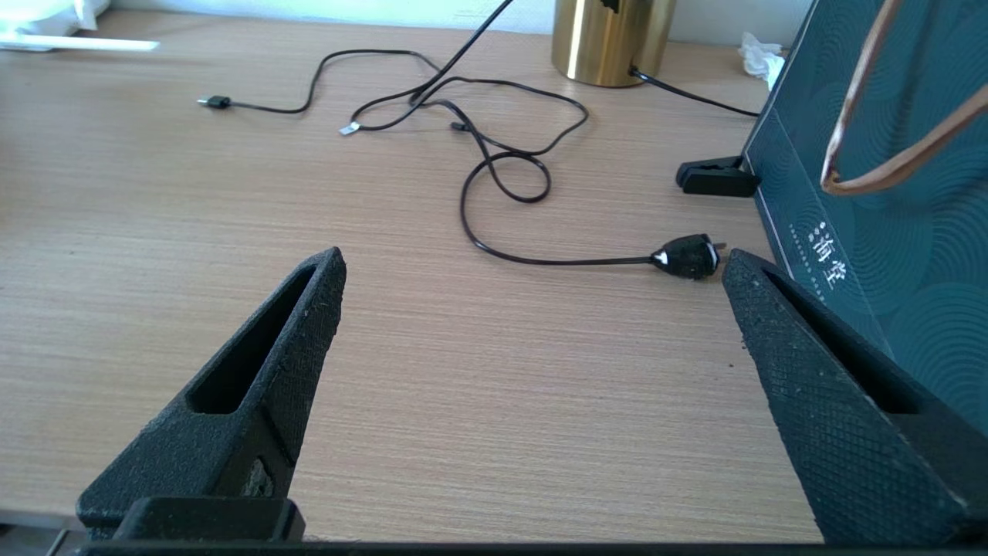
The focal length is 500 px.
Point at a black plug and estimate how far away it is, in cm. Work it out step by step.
Location: (688, 257)
Edge pixels: (655, 265), (716, 252)
Size in pixels = sqrt((716 - 655)^2 + (265 - 252)^2) = 62 px
Actual size ≈ 4.2 cm
Depth = focal length * actual size / size in pixels = 500 * 4.2 / 62 = 33.9 cm
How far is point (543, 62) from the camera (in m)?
0.527
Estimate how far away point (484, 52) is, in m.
0.541
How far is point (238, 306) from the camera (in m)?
0.322
